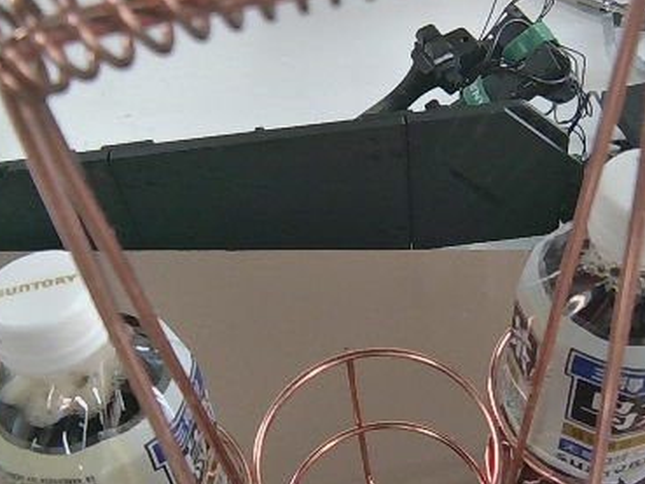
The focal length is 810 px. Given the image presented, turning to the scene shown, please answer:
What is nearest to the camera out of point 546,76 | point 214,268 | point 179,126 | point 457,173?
point 214,268

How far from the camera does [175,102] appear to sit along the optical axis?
2.603 feet

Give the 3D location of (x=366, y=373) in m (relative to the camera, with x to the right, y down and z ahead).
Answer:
(0.024, 0.071, 0.437)

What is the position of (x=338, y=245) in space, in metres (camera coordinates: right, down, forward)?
(0.011, 0.003, 0.568)

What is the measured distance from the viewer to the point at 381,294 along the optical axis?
470 mm

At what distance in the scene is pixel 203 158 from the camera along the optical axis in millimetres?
508

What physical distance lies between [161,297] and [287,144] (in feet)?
0.40

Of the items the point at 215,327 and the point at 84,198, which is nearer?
the point at 84,198

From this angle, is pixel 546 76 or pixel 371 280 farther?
pixel 546 76

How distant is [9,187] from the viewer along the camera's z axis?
517 mm

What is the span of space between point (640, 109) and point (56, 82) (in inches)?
19.27

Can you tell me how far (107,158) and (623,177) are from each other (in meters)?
0.36

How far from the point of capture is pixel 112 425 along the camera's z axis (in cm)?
22.1

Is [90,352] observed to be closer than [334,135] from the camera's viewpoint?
Yes

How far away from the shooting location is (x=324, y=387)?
0.43 m

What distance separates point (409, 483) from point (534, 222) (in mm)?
248

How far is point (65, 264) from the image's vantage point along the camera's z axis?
215mm

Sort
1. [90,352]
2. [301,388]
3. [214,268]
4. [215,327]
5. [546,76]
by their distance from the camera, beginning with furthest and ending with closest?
[546,76] > [214,268] > [215,327] > [301,388] > [90,352]

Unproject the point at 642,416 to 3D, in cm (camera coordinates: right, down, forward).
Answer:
(9.6, 5.3, 23.9)

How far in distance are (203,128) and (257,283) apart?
0.31 m

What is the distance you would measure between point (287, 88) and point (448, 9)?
0.20 meters

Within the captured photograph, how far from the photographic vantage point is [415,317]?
45.6 cm

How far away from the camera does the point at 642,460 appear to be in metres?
0.26
